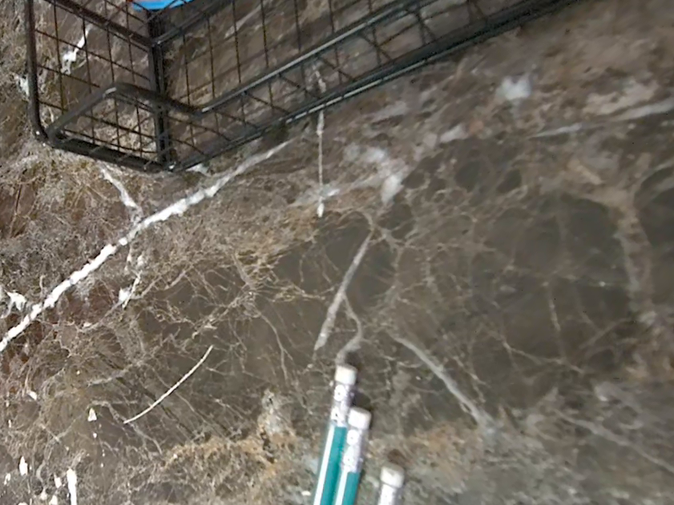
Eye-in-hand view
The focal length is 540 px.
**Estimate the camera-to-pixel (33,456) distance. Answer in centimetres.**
27.4 cm

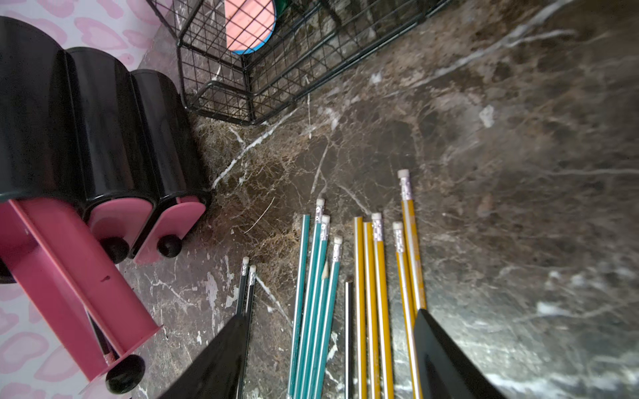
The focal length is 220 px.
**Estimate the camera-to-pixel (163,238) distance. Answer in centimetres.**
30.7 cm

